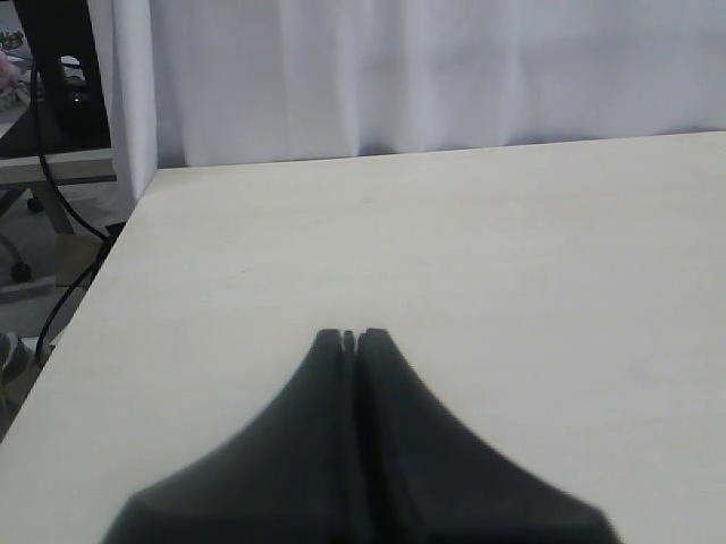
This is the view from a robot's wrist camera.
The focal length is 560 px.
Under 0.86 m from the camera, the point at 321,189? yep
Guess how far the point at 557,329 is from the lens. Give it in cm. Roughly 40.8 cm.
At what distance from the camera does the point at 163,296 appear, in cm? 46.3 cm from the camera.
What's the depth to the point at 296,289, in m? 0.463 m.
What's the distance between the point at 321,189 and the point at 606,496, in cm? ~41.2 cm
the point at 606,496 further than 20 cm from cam yep
